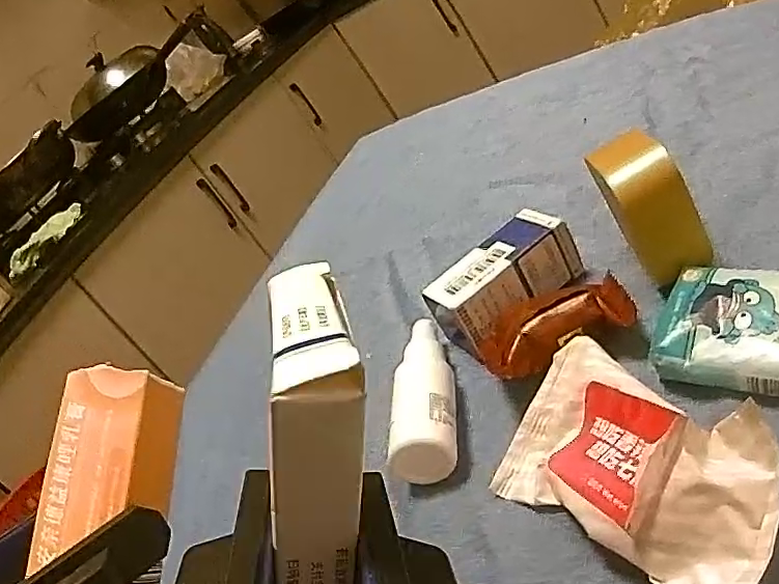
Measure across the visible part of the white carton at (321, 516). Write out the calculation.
Actual size ≈ 1.3 cm
Opposite edges: (272, 517), (358, 516)
Size in the image = sqrt((358 - 272)^2 + (517 - 516)^2) = 86 px
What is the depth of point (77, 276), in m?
1.075
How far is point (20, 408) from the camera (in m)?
0.963
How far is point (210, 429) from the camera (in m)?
0.418
